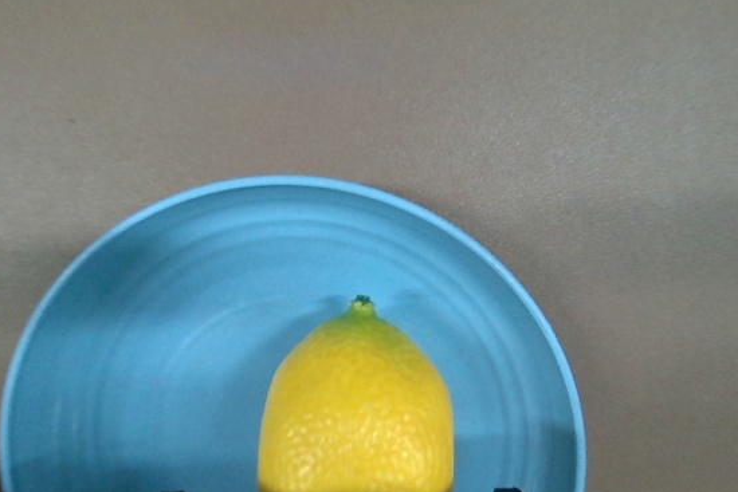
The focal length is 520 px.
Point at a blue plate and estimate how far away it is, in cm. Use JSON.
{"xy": [150, 351], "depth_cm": 18.6}
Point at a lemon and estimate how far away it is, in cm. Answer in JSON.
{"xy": [356, 433], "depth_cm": 13.5}
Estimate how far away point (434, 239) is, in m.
0.167
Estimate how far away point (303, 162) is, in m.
0.185
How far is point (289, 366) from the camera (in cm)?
15.4
